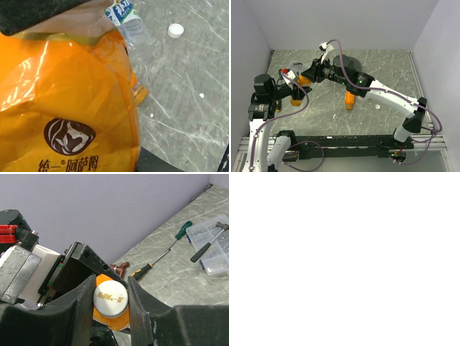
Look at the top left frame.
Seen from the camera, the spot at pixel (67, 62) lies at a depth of 0.062 metres.
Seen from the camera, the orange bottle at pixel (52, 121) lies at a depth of 0.060 metres.
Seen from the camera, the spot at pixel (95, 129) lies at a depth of 0.064 metres.
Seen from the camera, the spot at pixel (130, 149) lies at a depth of 0.074 metres.
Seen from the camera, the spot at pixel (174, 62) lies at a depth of 0.556 metres.
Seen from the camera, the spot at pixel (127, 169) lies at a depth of 0.073 metres.
